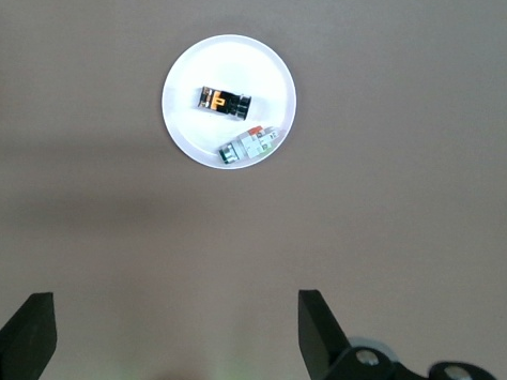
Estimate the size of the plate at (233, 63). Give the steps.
True span ≈ 18.3 cm
Edge pixels: (228, 34), (228, 168)
Span in the image = 168 - 34 = 134 px
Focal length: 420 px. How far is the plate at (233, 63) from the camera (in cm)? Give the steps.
Distance = focal length · true span / span in the image = 420 · 18.3 / 134 = 57.4 cm
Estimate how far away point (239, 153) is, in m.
0.572
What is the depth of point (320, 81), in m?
0.582
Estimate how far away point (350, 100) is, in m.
0.586
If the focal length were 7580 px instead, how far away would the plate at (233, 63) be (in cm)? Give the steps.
Distance = focal length · true span / span in the image = 7580 · 18.3 / 134 = 1035.2 cm
